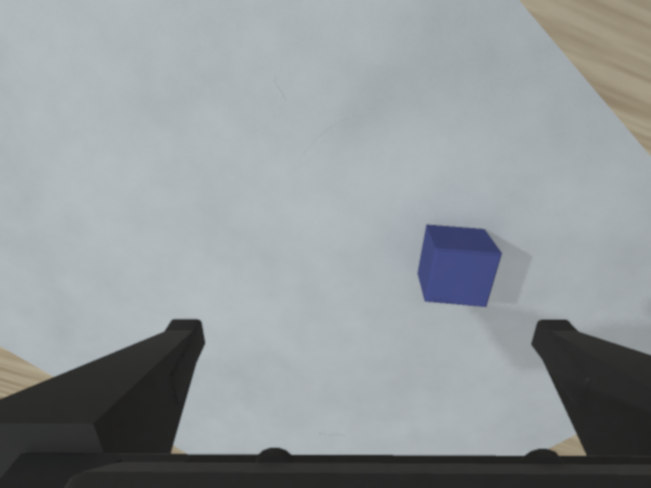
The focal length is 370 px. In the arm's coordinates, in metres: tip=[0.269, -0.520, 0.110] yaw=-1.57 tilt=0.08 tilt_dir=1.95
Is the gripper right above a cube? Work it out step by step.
Cube: pixel (458, 265)
Spot straight below the gripper: (364, 189)
Offset right in the image: about 0.047 m
Offset up in the image: about -0.028 m
Image right, in the arm's axes = (cos(yaw), sin(yaw)) = (cos(-1.57), sin(-1.57)) = (0.001, -1.000)
Image up, in the arm's axes = (-sin(yaw), cos(yaw)) = (1.000, 0.001)
Move = offset right * image right + offset up * image up = 0.047 * (0.001, -1.000) + (-0.028) * (1.000, 0.001) = (-0.028, -0.047) m
New position = tip + move = (0.269, -0.520) + (-0.028, -0.047) = (0.241, -0.567) m
Distance to move = sqrt((-0.028)^2 + (-0.047)^2) = 0.055 m
Lined up (within 0.02 m)? 0.055 >= 0.02, so no
